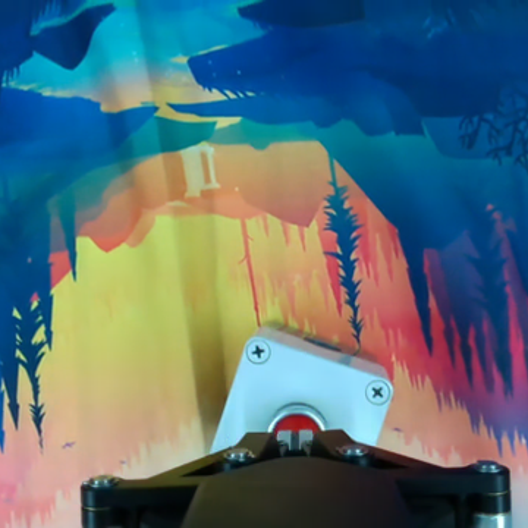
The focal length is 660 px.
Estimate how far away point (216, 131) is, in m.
0.391
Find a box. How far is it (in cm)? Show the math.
Location: (298, 395)
Opposite edges: (231, 384), (379, 432)
Size in pixels = √((379 - 231)² + (432 - 384)²) = 156 px
Physical size ≈ 7.3 cm
Depth = focal length × physical size / size in pixels = 660 × 7.3 / 156 = 30.9 cm
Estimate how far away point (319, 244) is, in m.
0.392
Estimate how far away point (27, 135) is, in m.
0.393
